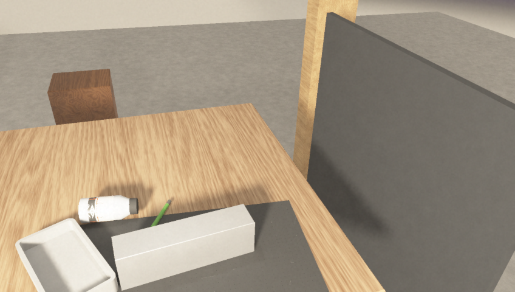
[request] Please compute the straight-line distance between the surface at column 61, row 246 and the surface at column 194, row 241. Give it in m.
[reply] Roughly 0.24 meters.
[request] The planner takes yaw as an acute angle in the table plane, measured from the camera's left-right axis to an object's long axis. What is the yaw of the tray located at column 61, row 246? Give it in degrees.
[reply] Roughly 47 deg.
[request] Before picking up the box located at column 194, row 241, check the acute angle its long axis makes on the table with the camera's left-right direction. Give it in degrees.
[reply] Roughly 23 deg.
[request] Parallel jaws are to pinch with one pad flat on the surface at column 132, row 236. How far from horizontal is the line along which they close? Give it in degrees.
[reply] Roughly 90 deg.
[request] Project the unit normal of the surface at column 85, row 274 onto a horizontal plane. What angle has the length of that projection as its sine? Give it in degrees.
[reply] Roughly 0 deg.
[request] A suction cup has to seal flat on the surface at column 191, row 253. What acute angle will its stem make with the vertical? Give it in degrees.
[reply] Roughly 90 deg.
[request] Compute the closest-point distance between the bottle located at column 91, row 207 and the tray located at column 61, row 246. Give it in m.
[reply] Roughly 0.01 meters.
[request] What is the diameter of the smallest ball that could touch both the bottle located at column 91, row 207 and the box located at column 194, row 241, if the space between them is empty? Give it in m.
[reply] Roughly 0.10 meters.
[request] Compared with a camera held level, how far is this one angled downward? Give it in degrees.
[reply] Roughly 32 deg.
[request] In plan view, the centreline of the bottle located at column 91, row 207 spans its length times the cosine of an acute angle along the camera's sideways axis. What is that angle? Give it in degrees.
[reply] Roughly 10 deg.
